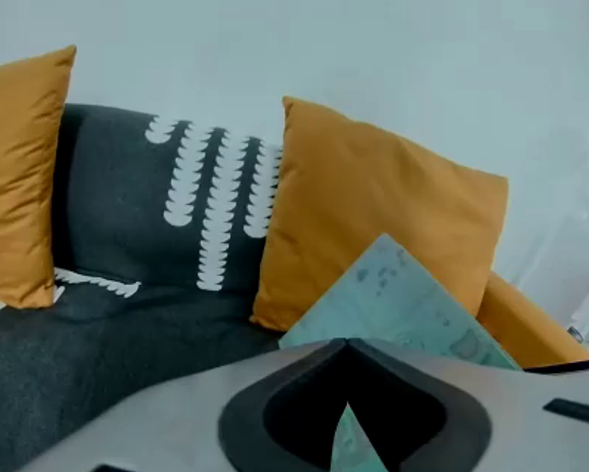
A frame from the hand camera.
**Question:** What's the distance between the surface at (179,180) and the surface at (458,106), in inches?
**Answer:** 23.8 inches

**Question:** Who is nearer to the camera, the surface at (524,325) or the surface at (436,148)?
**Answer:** the surface at (524,325)

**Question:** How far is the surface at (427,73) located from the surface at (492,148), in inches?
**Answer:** 12.3 inches

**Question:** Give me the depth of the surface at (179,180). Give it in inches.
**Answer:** 13.6 inches

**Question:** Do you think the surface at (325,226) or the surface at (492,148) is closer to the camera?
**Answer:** the surface at (325,226)

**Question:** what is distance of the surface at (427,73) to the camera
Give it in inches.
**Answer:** 13.8 inches

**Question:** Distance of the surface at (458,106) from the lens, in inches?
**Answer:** 15.3 inches

